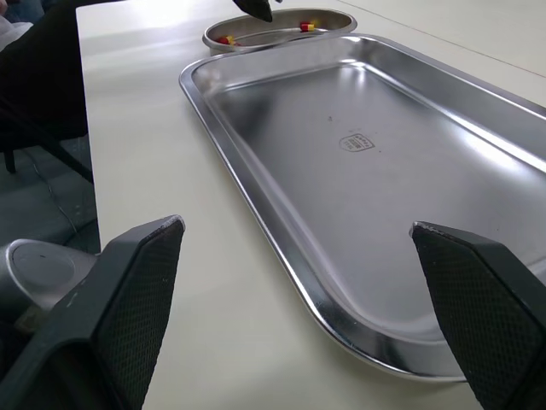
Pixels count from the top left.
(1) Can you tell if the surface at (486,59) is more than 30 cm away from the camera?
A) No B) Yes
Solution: B
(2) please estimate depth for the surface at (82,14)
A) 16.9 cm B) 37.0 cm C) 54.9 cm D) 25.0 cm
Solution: C
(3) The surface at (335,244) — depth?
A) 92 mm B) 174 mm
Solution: B
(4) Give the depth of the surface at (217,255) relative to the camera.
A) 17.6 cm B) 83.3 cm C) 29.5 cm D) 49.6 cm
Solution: A
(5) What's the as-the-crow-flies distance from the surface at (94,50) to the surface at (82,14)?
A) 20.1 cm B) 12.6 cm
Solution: A
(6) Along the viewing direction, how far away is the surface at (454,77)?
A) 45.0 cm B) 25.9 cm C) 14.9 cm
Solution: B
